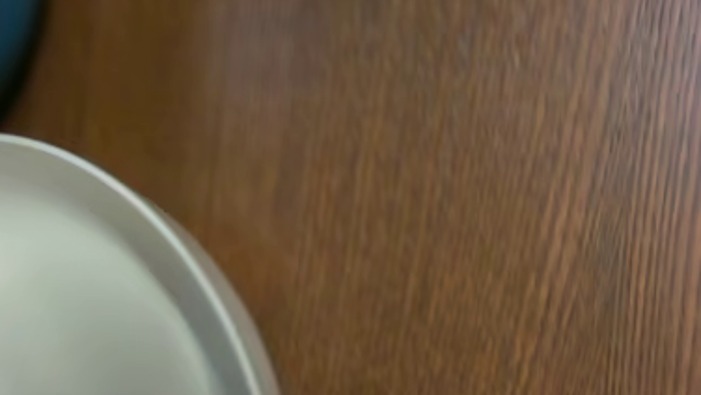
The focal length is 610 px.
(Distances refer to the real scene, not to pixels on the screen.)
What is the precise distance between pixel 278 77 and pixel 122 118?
0.203ft

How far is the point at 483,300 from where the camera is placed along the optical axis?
18.0cm

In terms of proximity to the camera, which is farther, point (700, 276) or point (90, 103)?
point (90, 103)

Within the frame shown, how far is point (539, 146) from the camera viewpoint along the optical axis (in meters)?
0.179

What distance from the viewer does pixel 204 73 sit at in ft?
0.678

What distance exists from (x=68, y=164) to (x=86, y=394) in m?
0.093

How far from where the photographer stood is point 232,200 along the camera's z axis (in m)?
0.202

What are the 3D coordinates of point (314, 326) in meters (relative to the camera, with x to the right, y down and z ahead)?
(-0.012, 0.042, 0.193)

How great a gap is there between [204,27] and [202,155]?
0.143 feet

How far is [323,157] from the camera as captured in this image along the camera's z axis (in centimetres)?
19.5

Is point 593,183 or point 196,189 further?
point 196,189

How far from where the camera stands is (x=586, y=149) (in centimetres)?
17.6

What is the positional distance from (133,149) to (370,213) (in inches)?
3.53

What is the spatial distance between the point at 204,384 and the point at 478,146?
11.9 centimetres

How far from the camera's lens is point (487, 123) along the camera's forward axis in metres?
0.183

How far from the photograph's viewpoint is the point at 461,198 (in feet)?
0.602

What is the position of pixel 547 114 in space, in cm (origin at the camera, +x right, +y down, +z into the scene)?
(5.5, -2.3, 17.9)

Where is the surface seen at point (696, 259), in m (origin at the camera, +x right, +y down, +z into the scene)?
(0.091, 0.017, 0.168)

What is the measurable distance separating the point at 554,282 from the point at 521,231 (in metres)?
0.017

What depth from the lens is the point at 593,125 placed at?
0.176 m

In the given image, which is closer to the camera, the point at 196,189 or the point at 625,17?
the point at 625,17
